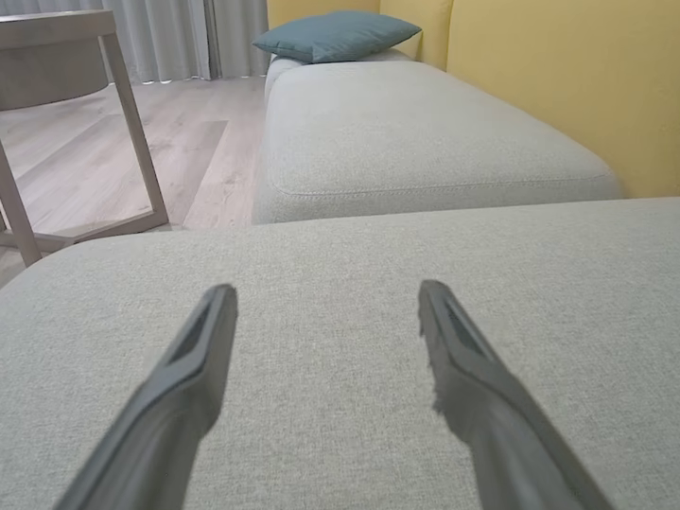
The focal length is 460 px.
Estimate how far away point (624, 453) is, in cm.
22.8
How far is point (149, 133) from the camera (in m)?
2.213
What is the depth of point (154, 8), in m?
3.333
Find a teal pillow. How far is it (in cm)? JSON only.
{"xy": [340, 36], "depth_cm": 162.6}
